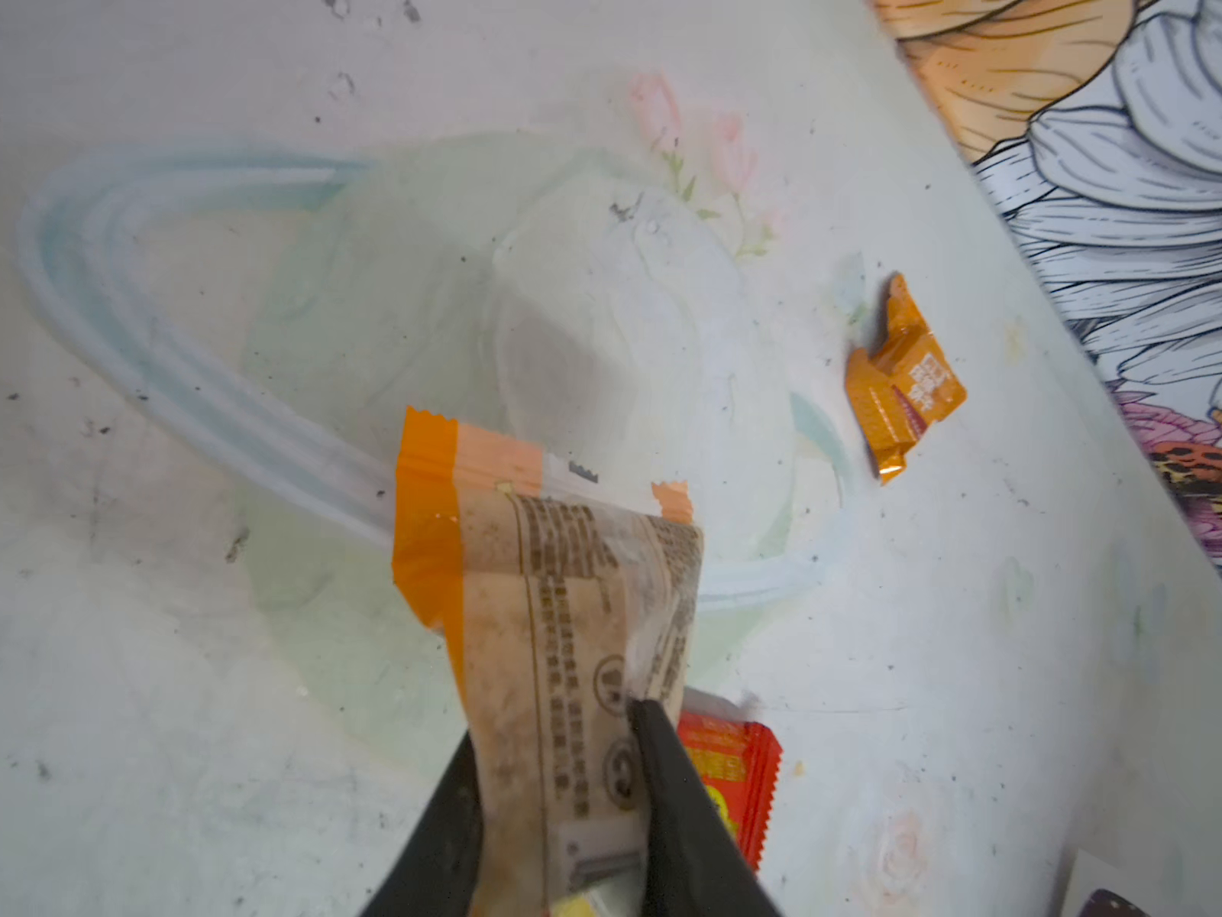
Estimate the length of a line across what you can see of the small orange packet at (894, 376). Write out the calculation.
True span ≈ 4.7 cm
Edges: (850, 401), (942, 350)
Apparent span = √((942 - 850)² + (401 - 350)²) = 105 px
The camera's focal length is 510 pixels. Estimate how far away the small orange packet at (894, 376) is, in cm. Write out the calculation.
Depth = focal length · true span / apparent span = 510 · 4.7 / 105 = 22.8 cm
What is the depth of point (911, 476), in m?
0.252
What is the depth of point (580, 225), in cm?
17.1
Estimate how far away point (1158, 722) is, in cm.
39.3
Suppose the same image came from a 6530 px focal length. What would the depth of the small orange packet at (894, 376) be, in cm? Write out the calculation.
Depth = focal length · true span / apparent span = 6530 · 4.7 / 105 = 292.3 cm
